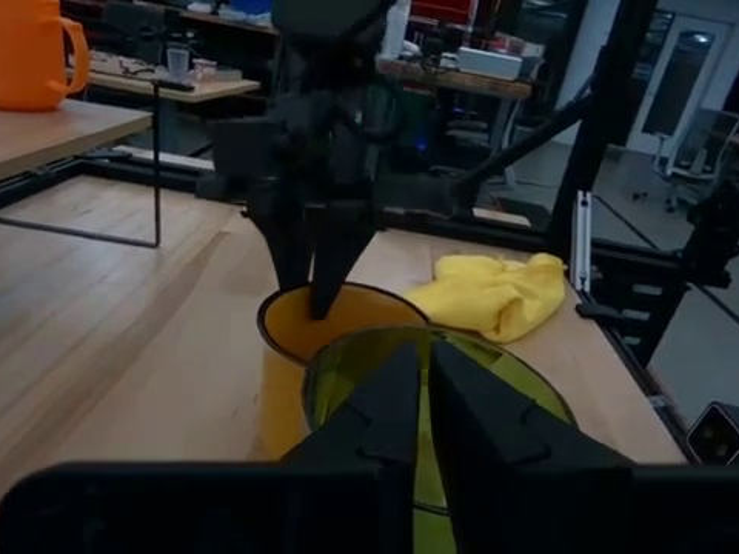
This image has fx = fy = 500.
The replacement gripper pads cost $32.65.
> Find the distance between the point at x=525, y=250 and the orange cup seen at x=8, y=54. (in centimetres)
roughly 66.2 cm
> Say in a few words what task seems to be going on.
Two grippers handling cups on a table
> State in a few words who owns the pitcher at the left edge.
Can't tell from the photo
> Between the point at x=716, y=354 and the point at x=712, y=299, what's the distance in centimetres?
roughly 67.4 cm
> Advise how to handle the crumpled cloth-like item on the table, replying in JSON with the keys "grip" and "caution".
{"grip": "pinch a raised fold and lift gently", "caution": "avoid knocking the nearby cups"}
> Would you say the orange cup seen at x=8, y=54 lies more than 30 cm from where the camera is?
yes
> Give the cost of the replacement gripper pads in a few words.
$32.65
